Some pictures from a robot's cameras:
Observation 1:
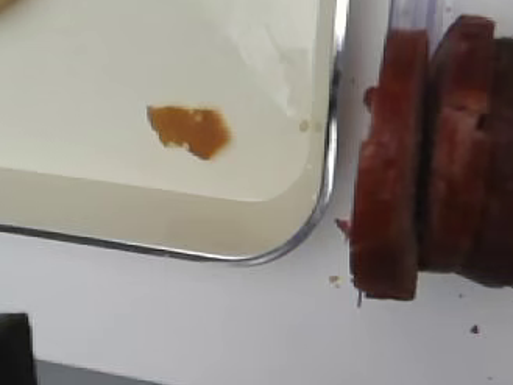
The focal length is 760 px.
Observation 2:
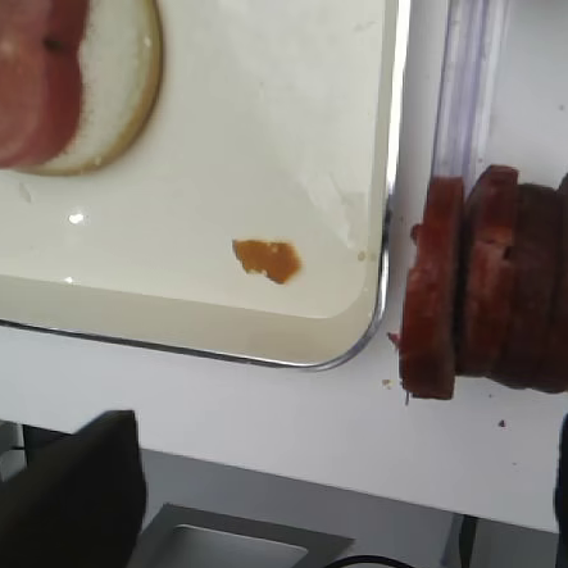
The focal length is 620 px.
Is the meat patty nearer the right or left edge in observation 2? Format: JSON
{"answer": "right"}
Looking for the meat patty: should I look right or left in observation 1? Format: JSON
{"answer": "right"}
